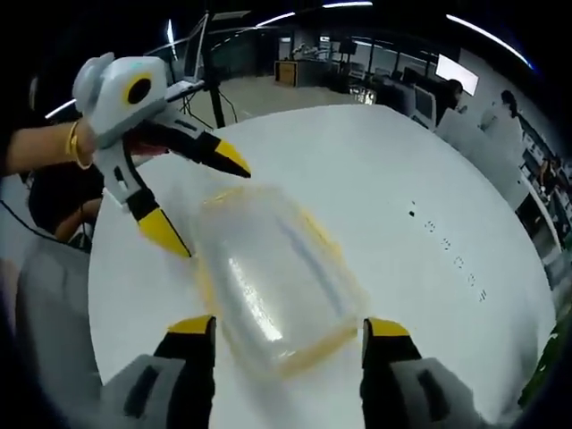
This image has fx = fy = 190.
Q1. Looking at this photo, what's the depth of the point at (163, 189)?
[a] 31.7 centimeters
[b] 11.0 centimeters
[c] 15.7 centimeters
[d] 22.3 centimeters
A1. [a] 31.7 centimeters

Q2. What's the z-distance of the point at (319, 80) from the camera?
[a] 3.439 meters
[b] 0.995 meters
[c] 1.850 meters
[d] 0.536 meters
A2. [a] 3.439 meters

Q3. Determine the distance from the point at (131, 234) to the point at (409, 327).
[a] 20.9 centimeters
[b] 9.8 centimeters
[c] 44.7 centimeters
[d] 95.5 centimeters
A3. [c] 44.7 centimeters

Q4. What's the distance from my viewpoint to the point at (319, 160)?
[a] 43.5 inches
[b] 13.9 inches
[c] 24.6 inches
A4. [b] 13.9 inches

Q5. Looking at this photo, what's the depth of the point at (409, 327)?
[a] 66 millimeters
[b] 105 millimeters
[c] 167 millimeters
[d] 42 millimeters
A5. [c] 167 millimeters

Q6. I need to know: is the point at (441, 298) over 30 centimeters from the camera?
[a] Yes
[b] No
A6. [b] No

